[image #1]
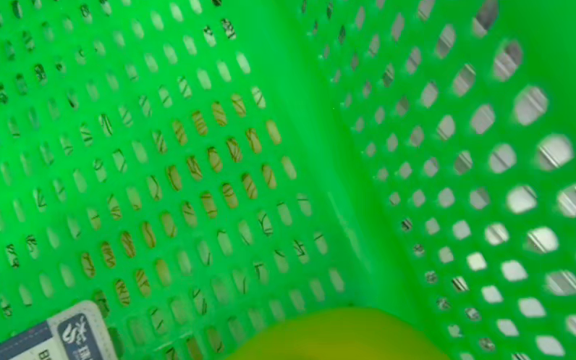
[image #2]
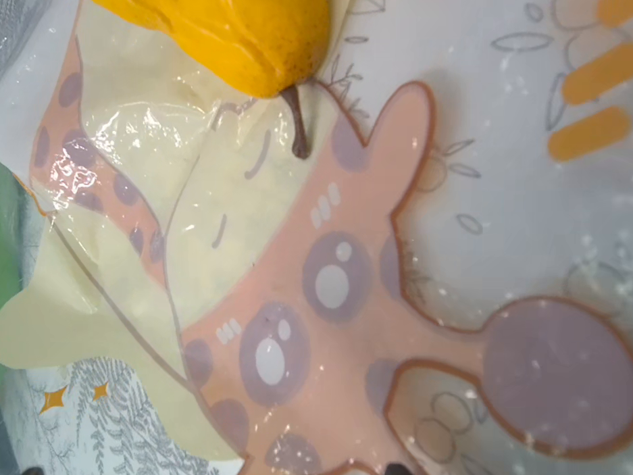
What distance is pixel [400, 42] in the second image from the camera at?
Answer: 4.9 in
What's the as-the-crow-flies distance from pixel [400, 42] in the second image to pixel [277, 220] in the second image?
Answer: 2.3 in
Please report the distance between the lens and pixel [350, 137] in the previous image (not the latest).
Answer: 5.7 in
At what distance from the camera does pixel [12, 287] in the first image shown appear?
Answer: 5.8 in
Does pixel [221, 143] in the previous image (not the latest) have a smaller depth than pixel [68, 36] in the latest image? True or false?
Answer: true
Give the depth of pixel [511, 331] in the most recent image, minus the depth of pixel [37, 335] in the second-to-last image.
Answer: -1.3 in
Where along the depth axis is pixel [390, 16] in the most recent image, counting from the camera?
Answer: 5.0 in
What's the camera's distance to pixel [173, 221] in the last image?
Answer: 7.1 in
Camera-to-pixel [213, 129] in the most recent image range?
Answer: 6.5 in
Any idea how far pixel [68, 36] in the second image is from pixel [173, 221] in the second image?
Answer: 4.2 in
